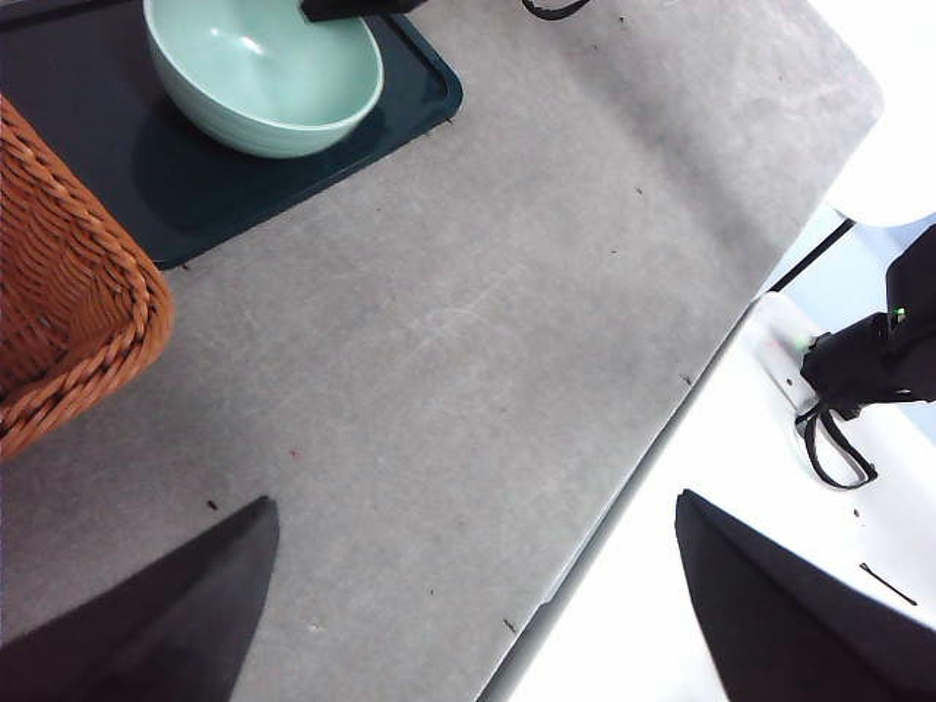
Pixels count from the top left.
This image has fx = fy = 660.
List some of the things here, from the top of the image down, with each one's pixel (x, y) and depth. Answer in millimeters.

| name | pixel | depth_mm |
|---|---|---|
| dark green tray | [81, 72] | 356 |
| brown wicker basket | [84, 310] | 279 |

